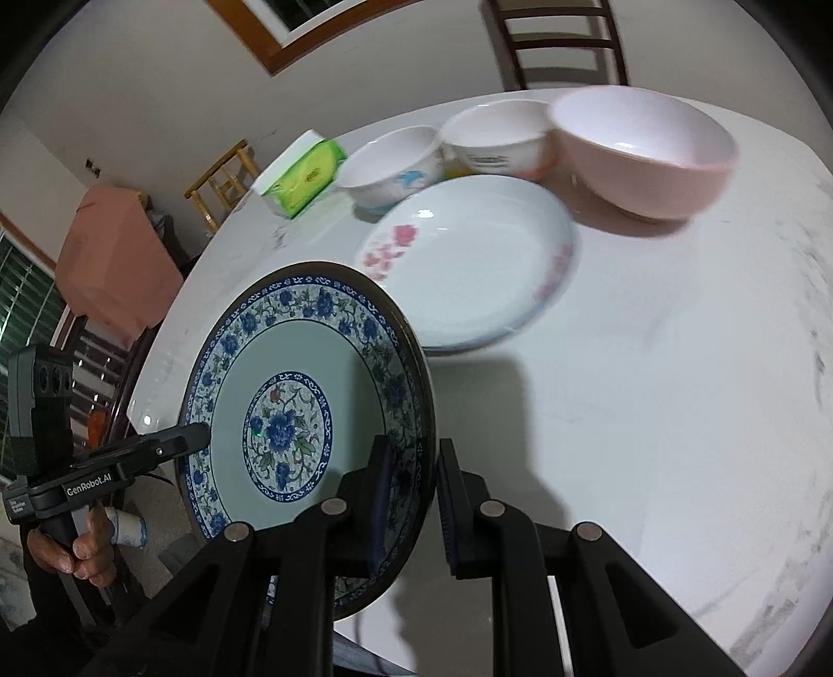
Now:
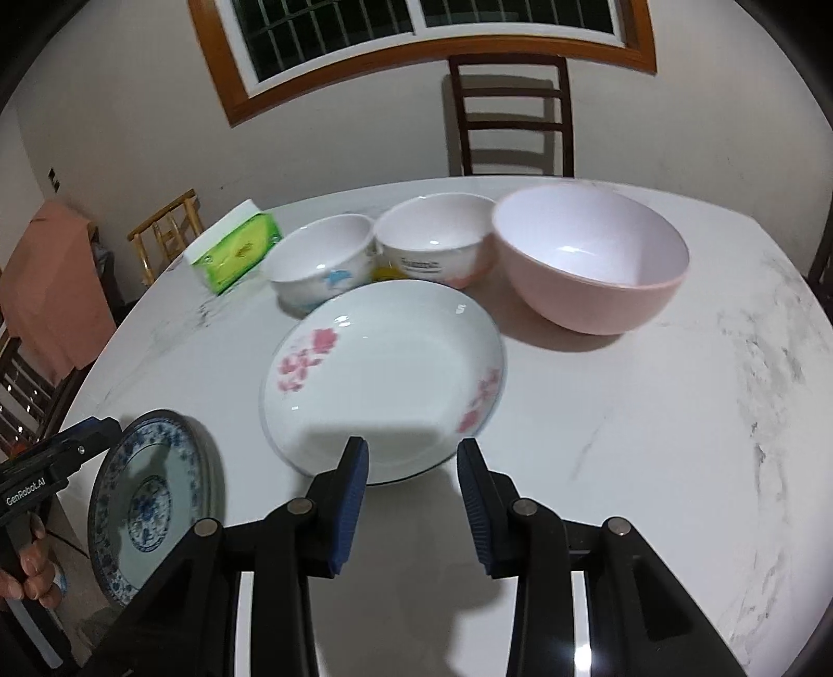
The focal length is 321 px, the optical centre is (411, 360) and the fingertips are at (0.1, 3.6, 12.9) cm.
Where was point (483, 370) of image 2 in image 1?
[557, 247]
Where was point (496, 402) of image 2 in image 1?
[571, 272]
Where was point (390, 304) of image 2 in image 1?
[465, 198]
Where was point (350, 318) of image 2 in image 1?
[428, 212]
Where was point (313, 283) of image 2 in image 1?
[389, 184]
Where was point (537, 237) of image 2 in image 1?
[596, 129]
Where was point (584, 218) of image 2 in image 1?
[638, 116]
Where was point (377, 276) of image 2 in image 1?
[447, 176]
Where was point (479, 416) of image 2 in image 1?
[556, 285]
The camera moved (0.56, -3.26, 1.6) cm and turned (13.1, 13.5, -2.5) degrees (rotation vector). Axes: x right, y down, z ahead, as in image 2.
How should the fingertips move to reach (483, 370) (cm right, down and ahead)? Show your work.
Same point in image 1: (557, 247)
Lens distortion: too large to triangulate
Depth ≈ 20.7 cm
Right of the camera = (x - centre x) × depth / focal length = (483 - 411) × 20.7 / 321 = 4.6 cm
Down from the camera = (y - centre y) × depth / focal length = (370 - 360) × 20.7 / 321 = 0.6 cm
From the fingertips = (right, down, depth) - fingertips = (4.6, 0.6, 20.7) - (0.1, 3.6, 12.9) = (4.5, -3.0, 7.8) cm
Between the fingers? no
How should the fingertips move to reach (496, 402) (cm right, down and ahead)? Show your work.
Same point in image 1: (571, 272)
Lens distortion: too large to triangulate
Depth ≈ 17.3 cm
Right of the camera = (x - centre x) × depth / focal length = (496 - 411) × 17.3 / 321 = 4.6 cm
Down from the camera = (y - centre y) × depth / focal length = (402 - 360) × 17.3 / 321 = 2.3 cm
From the fingertips = (right, down, depth) - fingertips = (4.6, 2.3, 17.3) - (0.1, 3.6, 12.9) = (4.5, -1.3, 4.4) cm
Between the fingers? no
